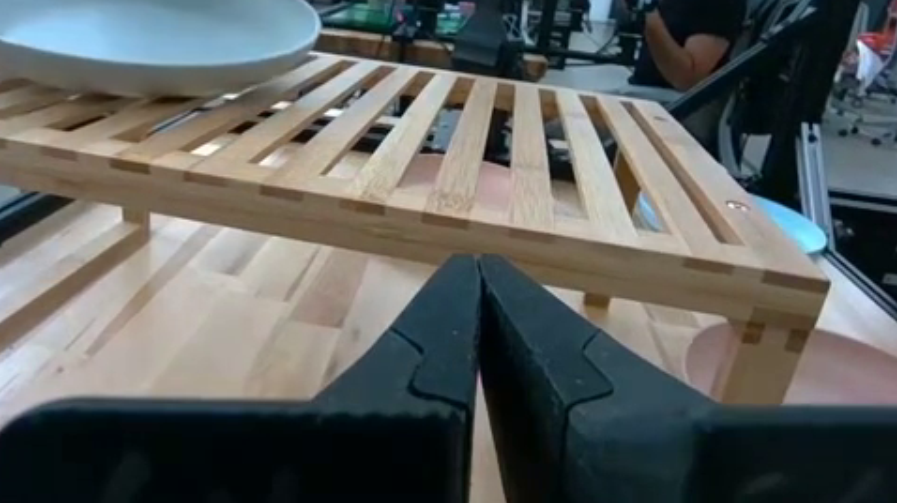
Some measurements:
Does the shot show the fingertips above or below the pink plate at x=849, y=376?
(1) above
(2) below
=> 1
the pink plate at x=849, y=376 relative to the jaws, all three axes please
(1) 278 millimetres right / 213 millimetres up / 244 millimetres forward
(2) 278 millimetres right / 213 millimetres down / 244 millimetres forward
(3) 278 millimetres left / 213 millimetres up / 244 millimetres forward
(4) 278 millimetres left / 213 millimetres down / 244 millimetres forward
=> 2
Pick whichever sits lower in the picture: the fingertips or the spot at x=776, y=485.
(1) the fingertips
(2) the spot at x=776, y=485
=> 2
